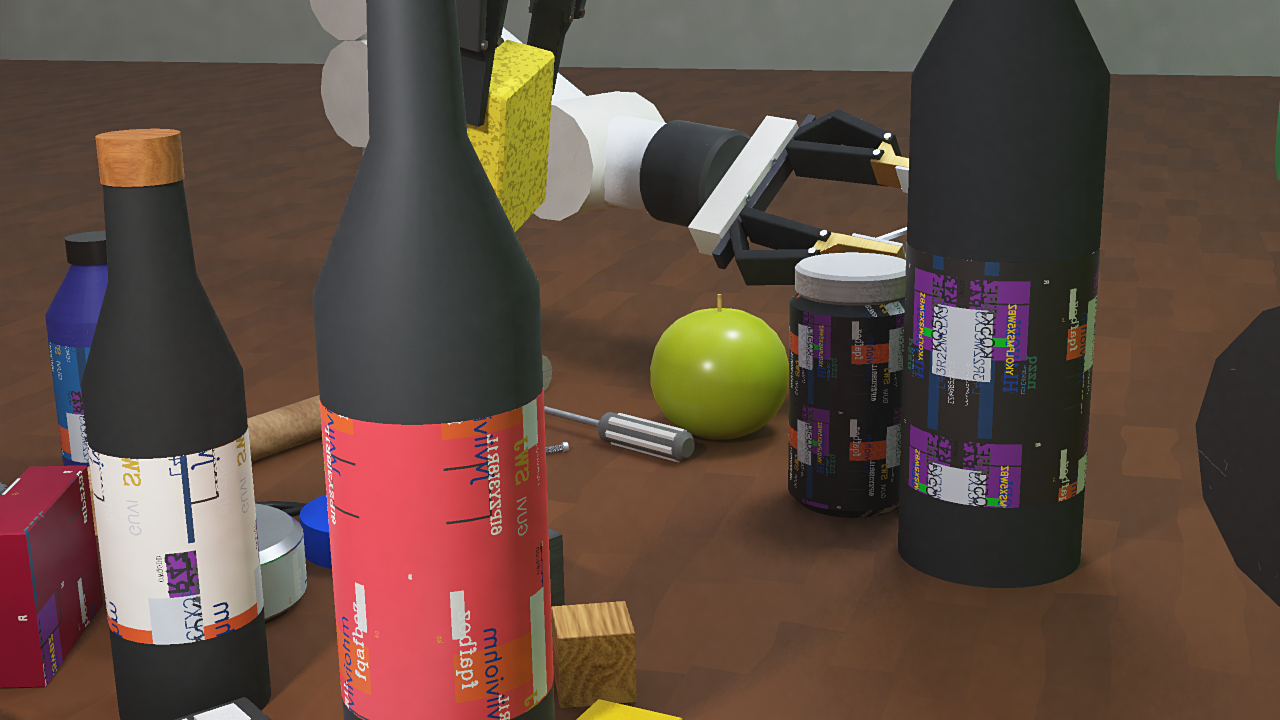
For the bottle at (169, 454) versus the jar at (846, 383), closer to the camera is the bottle.
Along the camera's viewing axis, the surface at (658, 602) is 29 inches out.
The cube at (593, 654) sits 25 inches from the camera.
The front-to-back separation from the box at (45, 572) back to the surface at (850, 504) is 6 inches.
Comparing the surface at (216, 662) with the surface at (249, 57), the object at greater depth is the surface at (249, 57).
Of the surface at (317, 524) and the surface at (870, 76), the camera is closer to the surface at (317, 524).
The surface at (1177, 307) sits 49 inches from the camera.
